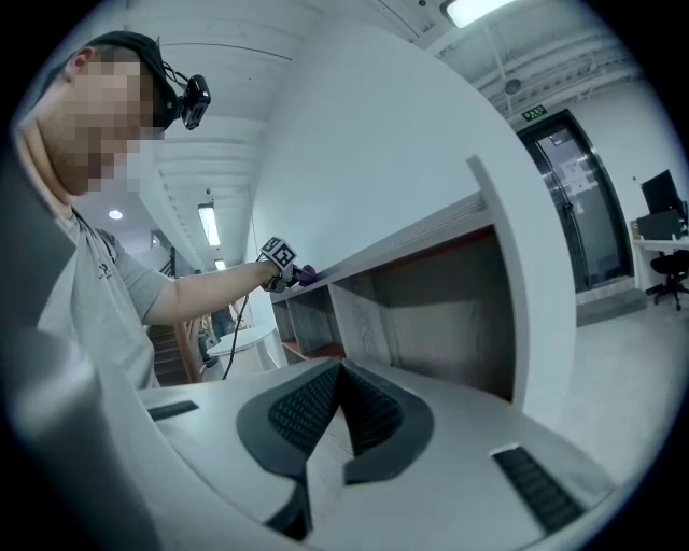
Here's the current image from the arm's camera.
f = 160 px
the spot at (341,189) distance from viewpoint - 43.6 cm
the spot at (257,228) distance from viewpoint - 153.1 cm
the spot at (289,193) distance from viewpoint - 75.2 cm
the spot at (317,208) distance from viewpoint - 56.0 cm
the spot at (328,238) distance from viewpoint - 52.7 cm
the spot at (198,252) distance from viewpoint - 293.7 cm
